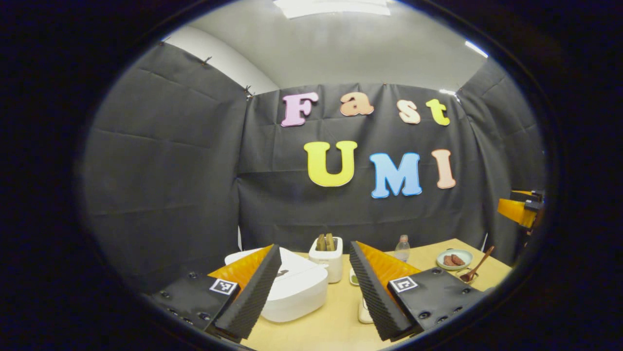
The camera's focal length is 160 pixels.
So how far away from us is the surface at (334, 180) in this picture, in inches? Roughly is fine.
About 38 inches.

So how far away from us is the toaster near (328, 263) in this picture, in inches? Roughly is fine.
About 20 inches.

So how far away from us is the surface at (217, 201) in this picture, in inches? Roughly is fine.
About 37 inches.

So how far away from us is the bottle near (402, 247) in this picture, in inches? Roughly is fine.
About 18 inches.

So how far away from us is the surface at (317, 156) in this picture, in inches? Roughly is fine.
About 40 inches.

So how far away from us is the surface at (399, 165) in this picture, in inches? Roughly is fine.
About 34 inches.

